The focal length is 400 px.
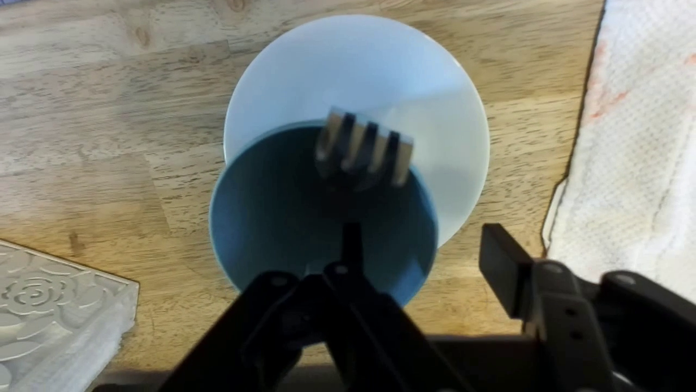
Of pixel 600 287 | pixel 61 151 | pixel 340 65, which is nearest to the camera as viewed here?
pixel 600 287

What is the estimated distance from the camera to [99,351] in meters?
0.290

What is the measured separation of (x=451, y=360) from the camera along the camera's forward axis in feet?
0.289

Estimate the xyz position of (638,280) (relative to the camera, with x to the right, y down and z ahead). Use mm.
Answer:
(84, 24, 116)

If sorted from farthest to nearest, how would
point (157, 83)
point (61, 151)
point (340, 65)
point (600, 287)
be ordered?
point (61, 151)
point (157, 83)
point (340, 65)
point (600, 287)

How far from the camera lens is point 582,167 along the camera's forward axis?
265mm

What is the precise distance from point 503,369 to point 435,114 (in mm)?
192

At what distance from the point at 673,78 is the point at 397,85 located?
0.542 feet

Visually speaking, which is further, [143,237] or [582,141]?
[143,237]

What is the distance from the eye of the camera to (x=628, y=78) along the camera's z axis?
243 millimetres

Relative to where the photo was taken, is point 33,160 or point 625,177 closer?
point 625,177

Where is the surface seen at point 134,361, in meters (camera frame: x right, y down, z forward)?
(-0.199, 0.150, 0.367)

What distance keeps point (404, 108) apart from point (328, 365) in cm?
22.9

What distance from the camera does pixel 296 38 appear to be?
9.46 inches

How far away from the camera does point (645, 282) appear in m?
0.116

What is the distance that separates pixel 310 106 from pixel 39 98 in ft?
0.647

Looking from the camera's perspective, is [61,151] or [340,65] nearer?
[340,65]

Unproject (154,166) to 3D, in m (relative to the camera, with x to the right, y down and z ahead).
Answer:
(-0.146, -0.024, 0.296)

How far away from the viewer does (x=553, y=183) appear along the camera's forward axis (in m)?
0.273

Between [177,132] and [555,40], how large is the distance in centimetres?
25.5

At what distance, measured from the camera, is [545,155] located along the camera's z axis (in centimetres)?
26.7

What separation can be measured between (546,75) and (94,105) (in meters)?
0.305

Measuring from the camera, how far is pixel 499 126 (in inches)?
10.32
